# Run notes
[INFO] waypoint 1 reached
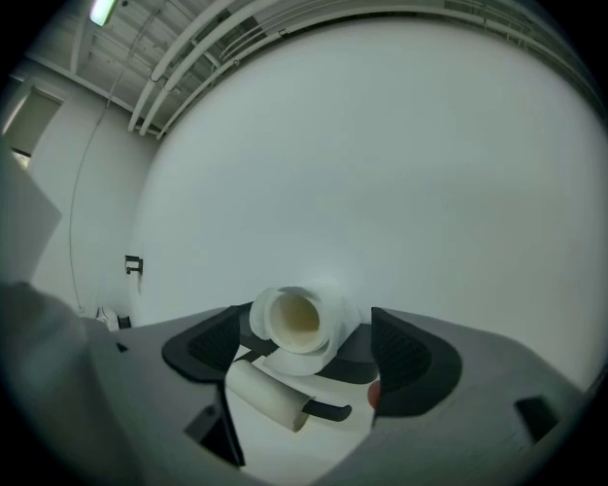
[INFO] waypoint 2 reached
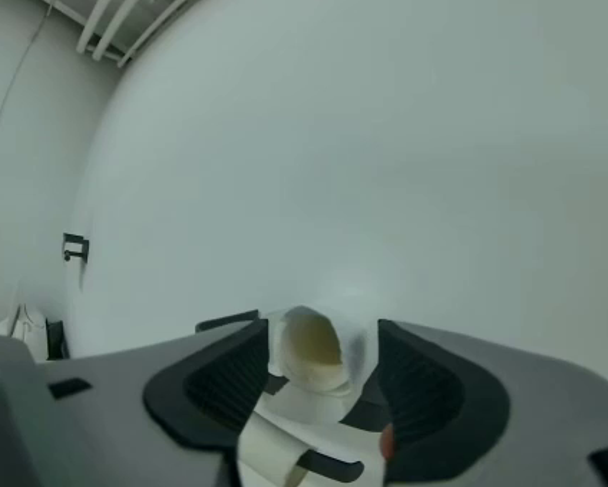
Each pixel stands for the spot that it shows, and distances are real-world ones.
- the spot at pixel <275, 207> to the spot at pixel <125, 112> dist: 116.3 cm.
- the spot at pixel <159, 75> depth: 62.9 cm.
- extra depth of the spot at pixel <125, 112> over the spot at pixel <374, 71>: 56.6 cm.
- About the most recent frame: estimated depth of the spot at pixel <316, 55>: 26.6 cm.
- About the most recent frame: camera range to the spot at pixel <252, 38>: 35.8 cm.
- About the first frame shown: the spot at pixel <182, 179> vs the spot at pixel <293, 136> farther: The spot at pixel <182, 179>.
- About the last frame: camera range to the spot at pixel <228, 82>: 36.1 cm.
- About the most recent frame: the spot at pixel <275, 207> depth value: 26.6 cm.
